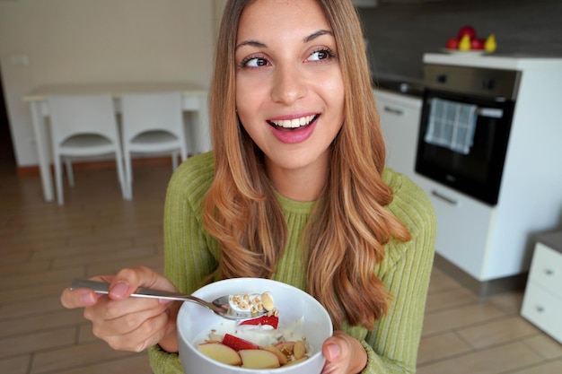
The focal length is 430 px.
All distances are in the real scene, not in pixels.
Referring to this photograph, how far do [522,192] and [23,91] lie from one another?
13.3 feet

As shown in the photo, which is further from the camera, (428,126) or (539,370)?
(428,126)

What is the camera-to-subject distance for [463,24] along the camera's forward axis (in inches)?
111

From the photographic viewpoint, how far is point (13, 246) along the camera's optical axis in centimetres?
266

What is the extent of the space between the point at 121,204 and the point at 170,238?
262 centimetres

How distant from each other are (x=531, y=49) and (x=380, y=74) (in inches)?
63.6

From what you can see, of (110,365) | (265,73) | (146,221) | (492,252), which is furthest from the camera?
(146,221)

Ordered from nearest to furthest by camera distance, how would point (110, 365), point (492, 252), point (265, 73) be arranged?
point (265, 73) < point (110, 365) < point (492, 252)

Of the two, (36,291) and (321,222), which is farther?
(36,291)

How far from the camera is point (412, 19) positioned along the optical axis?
11.0ft

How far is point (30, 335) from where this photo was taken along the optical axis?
6.07 feet

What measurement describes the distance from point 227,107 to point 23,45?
3.91 metres

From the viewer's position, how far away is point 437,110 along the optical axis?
2322mm

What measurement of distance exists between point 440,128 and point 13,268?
2.45 meters

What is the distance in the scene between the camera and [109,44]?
13.2ft

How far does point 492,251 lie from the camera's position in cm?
209

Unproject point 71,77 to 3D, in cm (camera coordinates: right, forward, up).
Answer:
(-193, 400, 101)

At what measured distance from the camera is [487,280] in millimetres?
2139

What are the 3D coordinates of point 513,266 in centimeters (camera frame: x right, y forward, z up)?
(116, 217, -40)

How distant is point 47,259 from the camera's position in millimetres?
2482

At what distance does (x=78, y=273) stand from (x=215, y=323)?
2001 millimetres

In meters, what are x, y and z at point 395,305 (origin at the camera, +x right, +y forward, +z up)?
(0.22, 0.82, -0.22)
